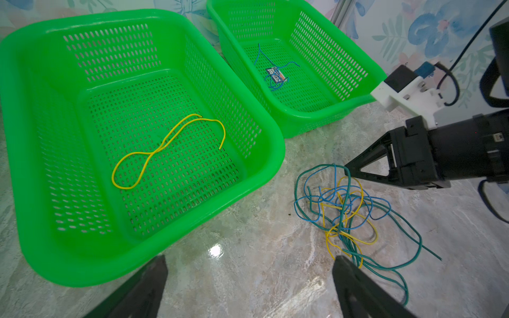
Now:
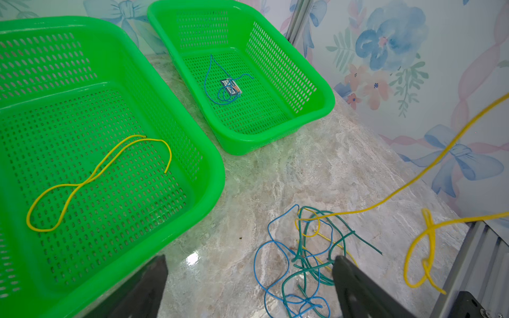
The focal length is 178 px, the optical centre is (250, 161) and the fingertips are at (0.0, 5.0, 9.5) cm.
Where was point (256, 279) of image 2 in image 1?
[306, 254]
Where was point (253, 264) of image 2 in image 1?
[302, 240]
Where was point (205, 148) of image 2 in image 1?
[264, 122]
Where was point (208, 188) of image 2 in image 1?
[269, 158]
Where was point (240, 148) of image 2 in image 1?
[290, 129]
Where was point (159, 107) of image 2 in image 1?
[219, 87]
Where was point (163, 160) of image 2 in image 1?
[217, 138]
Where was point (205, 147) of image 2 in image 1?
[265, 120]
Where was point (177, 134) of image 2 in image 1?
[235, 111]
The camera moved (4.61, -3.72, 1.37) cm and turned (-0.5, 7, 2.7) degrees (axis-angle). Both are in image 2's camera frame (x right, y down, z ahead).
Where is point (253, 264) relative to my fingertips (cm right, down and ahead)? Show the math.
In image 1: (302, 240)
Lens distortion: small
Without the rotation = (302, 240) rotated by (0.5, -7, -2.7) degrees = (282, 234)
Shift in y = 234 − 264 = -30 px
Pixels from centre = 234 − 161 = 73 px
Depth = (focal length × move down − pixels from centre × move ahead) ÷ shift = (178 × (-3.72) − 73 × 1.37) ÷ (-30) = (-662.16 − 100.01) ÷ (-30) = -762.17 ÷ (-30) = 25.4 cm
Right of the camera ≈ 0.3 cm
Down from the camera ≈ 13.7 cm
From the fingertips = (right, down, depth) − fingertips = (0.3, 13.7, 25.4) − (0.0, 5.0, 9.5) = (0.3, 8.7, 15.9) cm
Between the fingers? no
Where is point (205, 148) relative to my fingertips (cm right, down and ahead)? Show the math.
In image 1: (264, 122)
Lens distortion: small
Without the rotation = (264, 122) rotated by (0.5, -7, -2.7) degrees = (240, 120)
Shift in x = 240 − 205 = 35 px
Pixels from centre = 240 − 250 = -10 px
Depth = (focal length × move right − pixels from centre × move ahead) ÷ shift = (178 × 4.61 − (-10) × 1.37) ÷ 35 = (820.58 − (-13.7)) ÷ 35 = 834.28 ÷ 35 = 23.8 cm
Right of the camera ≈ -6.2 cm
Down from the camera ≈ -1.6 cm
From the fingertips = (right, down, depth) − fingertips = (-6.2, -1.6, 23.8) − (0.0, 5.0, 9.5) = (-6.2, -6.6, 14.3) cm
Between the fingers? no
